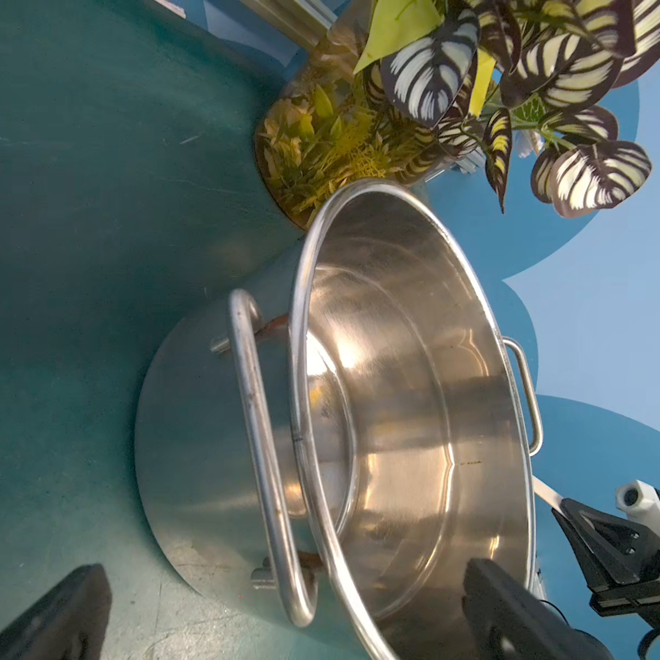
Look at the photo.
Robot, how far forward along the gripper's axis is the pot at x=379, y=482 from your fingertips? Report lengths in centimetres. 19.1
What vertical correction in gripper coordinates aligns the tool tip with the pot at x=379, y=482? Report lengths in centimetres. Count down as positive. 17.3
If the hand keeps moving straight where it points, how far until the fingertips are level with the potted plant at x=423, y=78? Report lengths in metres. 0.206
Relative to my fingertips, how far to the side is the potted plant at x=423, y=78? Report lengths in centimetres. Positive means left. -8.2
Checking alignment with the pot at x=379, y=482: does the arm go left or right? right
